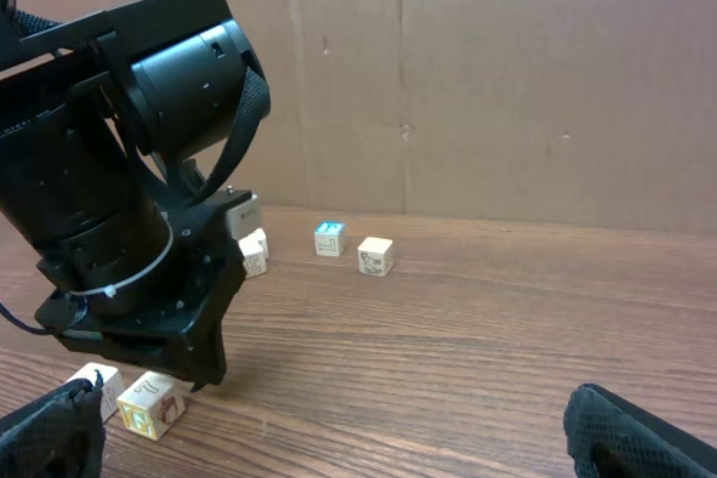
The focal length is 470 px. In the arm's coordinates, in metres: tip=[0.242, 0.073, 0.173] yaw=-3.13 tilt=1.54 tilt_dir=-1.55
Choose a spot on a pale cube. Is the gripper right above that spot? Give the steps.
Pale cube: pixel (112, 379)
Going straight down, the gripper lands: below the picture
Error right in the picture ~ -0.188 m
Error up in the picture ~ 0.190 m
Picture right, in the arm's axes = (cos(yaw), sin(yaw)) = (cos(-3.13), sin(-3.13)) = (-1.000, -0.012)
Picture up, in the arm's axes = (-sin(yaw), cos(yaw)) = (0.012, -1.000)
Move = error right * picture right + error up * picture up = -0.188 * (-1.000, -0.012) + 0.190 * (0.012, -1.000) = (0.190, -0.188) m
Goal = tip + move = (0.242, 0.073) + (0.190, -0.188) = (0.432, -0.115) m
Length of the move = sqrt(0.190**2 + (-0.188)**2) = 0.267 m
Lined up (within 0.02 m)? 0.267 >= 0.02, so no
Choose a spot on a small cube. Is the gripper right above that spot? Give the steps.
Small cube: pixel (150, 402)
Going straight down, the gripper lands: below the picture
Error right in the picture ~ -0.145 m
Error up in the picture ~ 0.162 m
Picture right, in the arm's axes = (cos(yaw), sin(yaw)) = (cos(-3.13), sin(-3.13)) = (-1.000, -0.012)
Picture up, in the arm's axes = (-sin(yaw), cos(yaw)) = (0.012, -1.000)
Move = error right * picture right + error up * picture up = -0.145 * (-1.000, -0.012) + 0.162 * (0.012, -1.000) = (0.147, -0.160) m
Goal = tip + move = (0.242, 0.073) + (0.147, -0.160) = (0.389, -0.087) m
Length of the move = sqrt(0.147**2 + (-0.160)**2) = 0.217 m
Lined up (within 0.02 m)? 0.217 >= 0.02, so no
